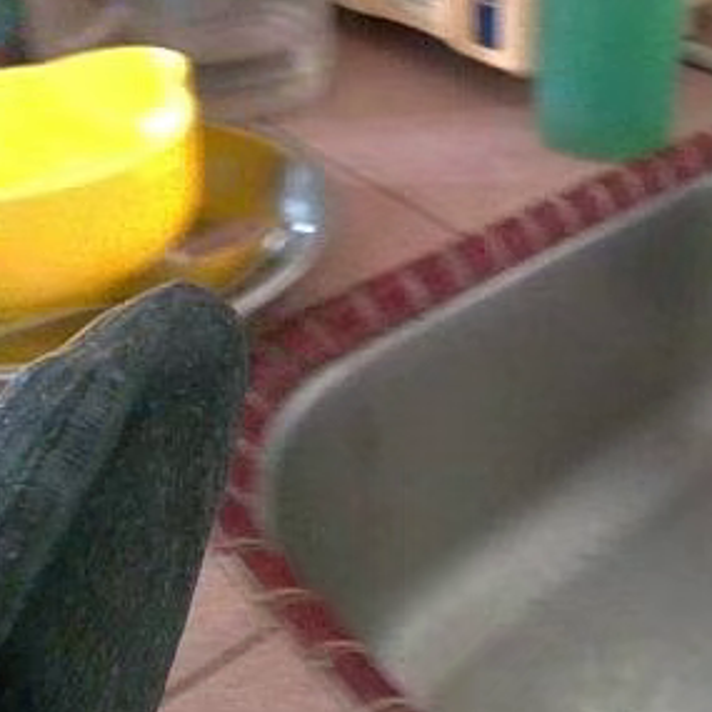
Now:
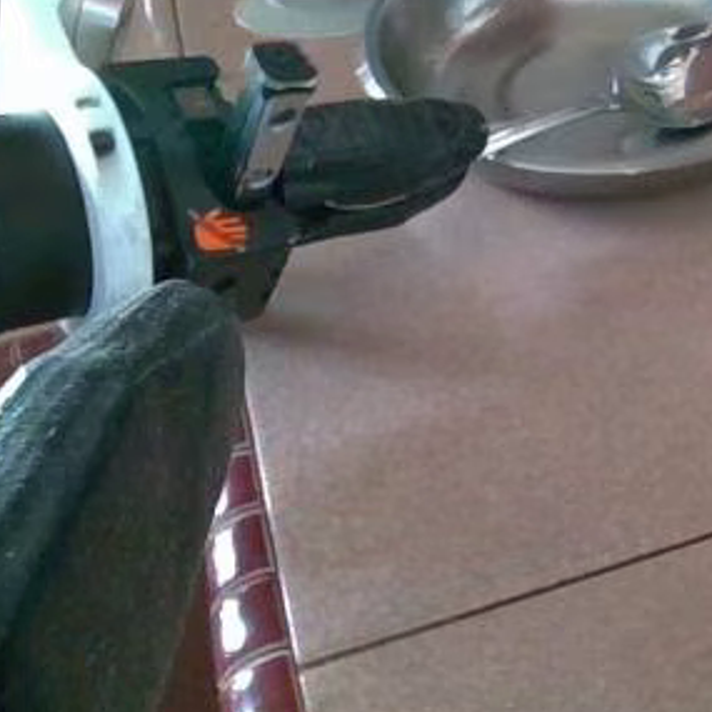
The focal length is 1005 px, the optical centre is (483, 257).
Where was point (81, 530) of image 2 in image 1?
on the gripper
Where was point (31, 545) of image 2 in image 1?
on the gripper
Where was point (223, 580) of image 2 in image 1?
out of view
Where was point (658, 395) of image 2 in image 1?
hidden
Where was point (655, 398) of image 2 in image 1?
hidden
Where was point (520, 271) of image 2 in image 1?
out of view
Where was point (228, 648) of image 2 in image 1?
out of view
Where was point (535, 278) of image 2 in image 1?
out of view
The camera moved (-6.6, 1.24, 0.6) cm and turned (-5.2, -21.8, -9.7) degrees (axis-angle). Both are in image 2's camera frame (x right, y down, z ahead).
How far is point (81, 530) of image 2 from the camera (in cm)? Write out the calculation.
Same point in image 1: it moves with the camera, so can't triangulate
Depth by eye ≈ 6.5 cm
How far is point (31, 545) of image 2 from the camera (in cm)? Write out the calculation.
Same point in image 1: it moves with the camera, so can't triangulate
Depth by eye ≈ 6.1 cm
